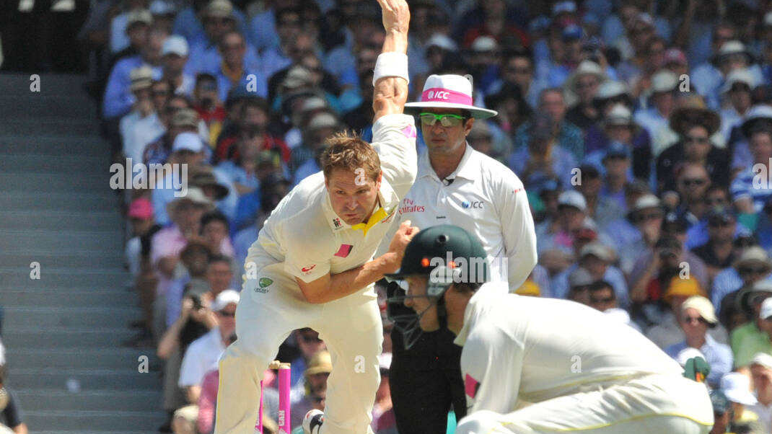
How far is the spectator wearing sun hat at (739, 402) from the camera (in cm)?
1043.8
